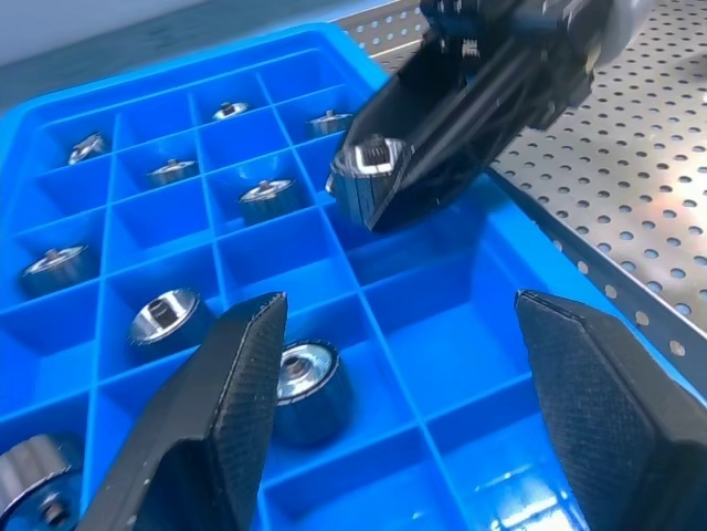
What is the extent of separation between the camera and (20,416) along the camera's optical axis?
141 millimetres

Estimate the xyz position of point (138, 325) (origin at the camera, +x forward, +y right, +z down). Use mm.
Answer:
(168, -85, 22)

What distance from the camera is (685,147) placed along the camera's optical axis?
0.945ft

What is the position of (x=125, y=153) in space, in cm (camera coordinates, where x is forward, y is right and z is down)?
(23.3, -12.5, -6.4)

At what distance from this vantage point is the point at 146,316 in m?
0.17

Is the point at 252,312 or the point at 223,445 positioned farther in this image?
the point at 252,312

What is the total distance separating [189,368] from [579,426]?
0.223 feet

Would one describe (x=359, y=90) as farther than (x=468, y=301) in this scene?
Yes

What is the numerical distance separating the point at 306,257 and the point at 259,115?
3.74 inches

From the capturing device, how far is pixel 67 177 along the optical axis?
23.2 cm

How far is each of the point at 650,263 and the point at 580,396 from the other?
0.19 m

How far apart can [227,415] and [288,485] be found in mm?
80

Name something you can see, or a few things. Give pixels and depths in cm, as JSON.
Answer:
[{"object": "seated roller", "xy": [309, 382], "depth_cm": 14.6}]

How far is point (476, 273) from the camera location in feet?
0.59

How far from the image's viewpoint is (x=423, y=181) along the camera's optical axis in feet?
0.47

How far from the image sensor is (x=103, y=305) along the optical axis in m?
0.17

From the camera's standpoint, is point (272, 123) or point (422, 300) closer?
point (422, 300)

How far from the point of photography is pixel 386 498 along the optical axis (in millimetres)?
145
